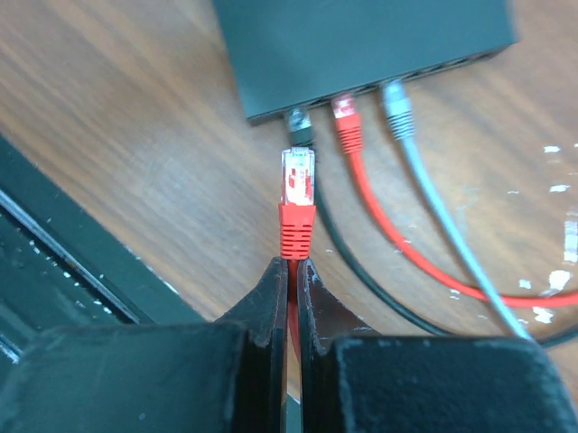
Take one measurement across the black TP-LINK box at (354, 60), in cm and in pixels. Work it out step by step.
Actual size ~ 14.4 cm
Edge pixels: (230, 60), (474, 60)
Size in pixels = 474 - 230 = 244 px
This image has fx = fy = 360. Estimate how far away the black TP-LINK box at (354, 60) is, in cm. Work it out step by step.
Distance = focal length * actual size / size in pixels = 360 * 14.4 / 244 = 21.2 cm
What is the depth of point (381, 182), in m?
0.225
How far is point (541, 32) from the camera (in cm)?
21.9
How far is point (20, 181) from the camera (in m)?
0.224
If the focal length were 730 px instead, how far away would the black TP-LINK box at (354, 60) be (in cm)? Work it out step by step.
Distance = focal length * actual size / size in pixels = 730 * 14.4 / 244 = 43.1 cm
